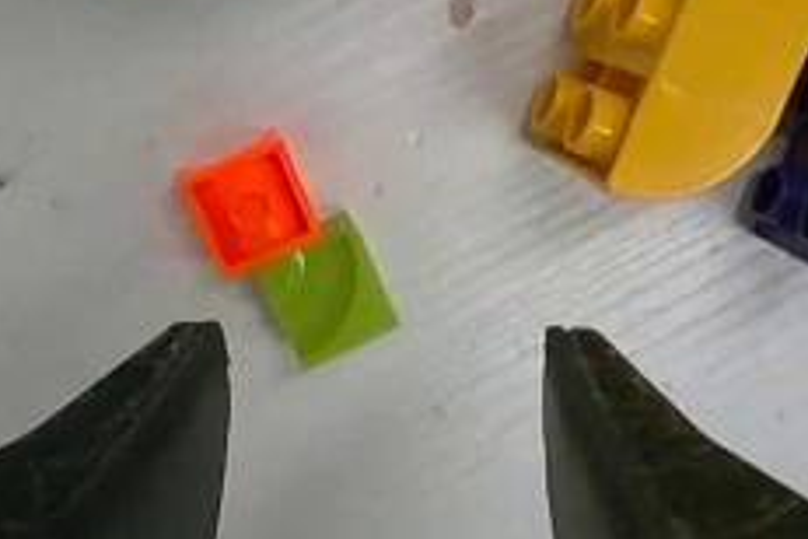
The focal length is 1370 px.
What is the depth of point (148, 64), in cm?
19.3
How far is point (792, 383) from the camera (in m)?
0.225
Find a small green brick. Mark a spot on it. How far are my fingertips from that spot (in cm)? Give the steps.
Where the fingertips would meet: at (375, 351), depth ≈ 14.9 cm
Small green brick: at (330, 306), depth ≈ 19.7 cm
Ahead = object depth − fingertip depth = 19.7 − 14.9 = 4.8 cm
Right of the fingertips ≈ -0.8 cm
Down from the fingertips ≈ -0.1 cm
Straight-line distance = √(ahead² + right² + down²) = √(4.8² + (-0.8)² + (-0.1)²) = 4.9 cm
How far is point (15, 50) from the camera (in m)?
0.189
